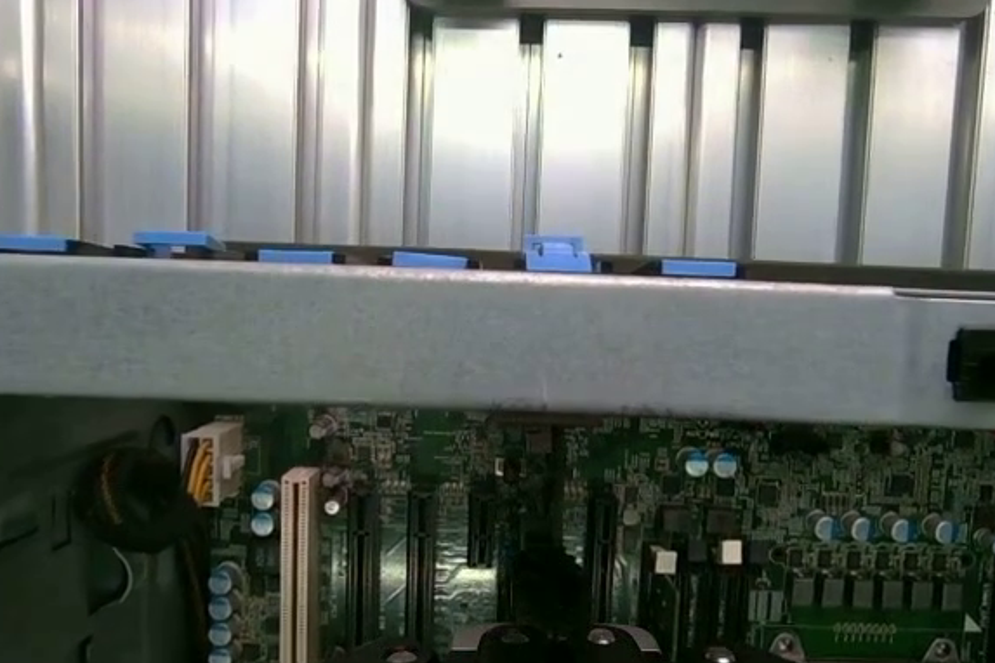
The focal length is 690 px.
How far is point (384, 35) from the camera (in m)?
0.243
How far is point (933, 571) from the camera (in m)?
0.237
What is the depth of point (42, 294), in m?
0.080
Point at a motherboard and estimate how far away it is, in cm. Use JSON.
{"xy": [834, 547], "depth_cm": 23.6}
